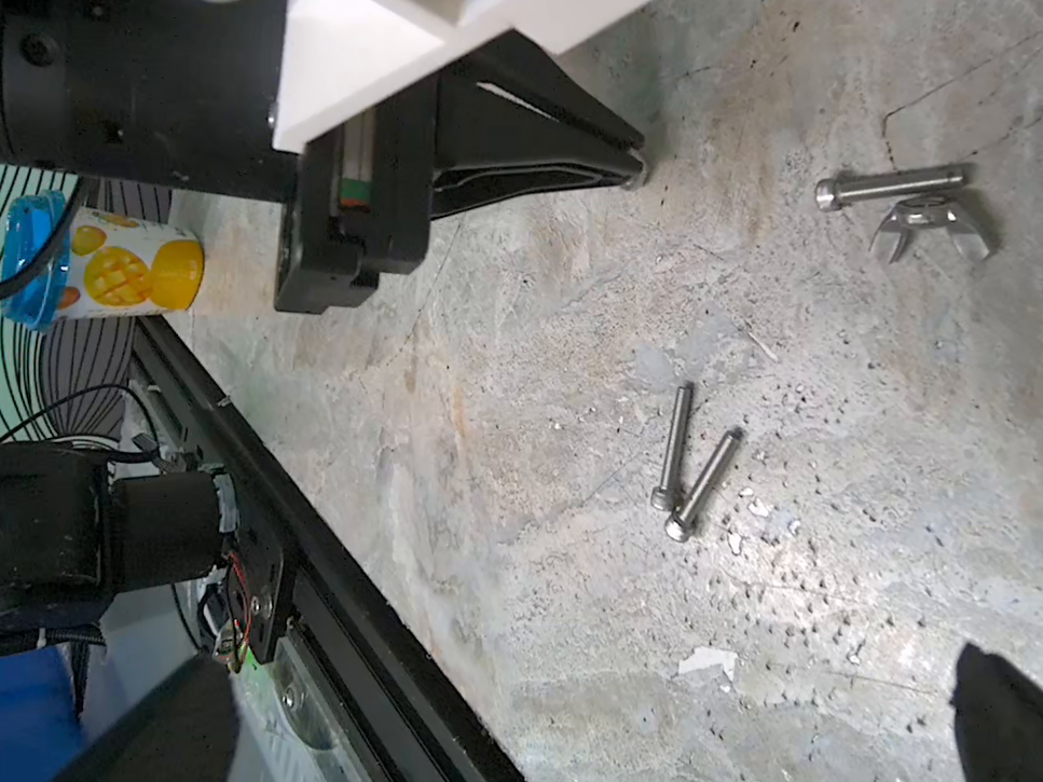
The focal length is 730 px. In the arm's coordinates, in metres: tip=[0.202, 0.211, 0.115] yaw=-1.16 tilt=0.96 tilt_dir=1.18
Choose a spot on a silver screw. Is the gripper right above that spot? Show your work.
Silver screw: pixel (682, 518)
Spot straight below the gripper: (912, 572)
Gap right in the picture ≈ -0.064 m
Gap up in the picture ≈ 0.006 m
Picture right, in the arm's axes = (cos(yaw), sin(yaw)) = (cos(-1.16), sin(-1.16)) = (0.399, -0.917)
Picture up, in the arm's axes = (-sin(yaw), cos(yaw)) = (0.917, 0.399)
Move = gap right × picture right + gap up × picture up = -0.064 × (0.399, -0.917) + 0.006 × (0.917, 0.399) = (-0.020, 0.061) m
Goal = tip + move = (0.202, 0.211) + (-0.020, 0.061) = (0.182, 0.272) m
Distance to move = √((-0.020)² + 0.061²) = 0.064 m
Lined up (within 0.02 m)? 0.064 ≥ 0.02, so no
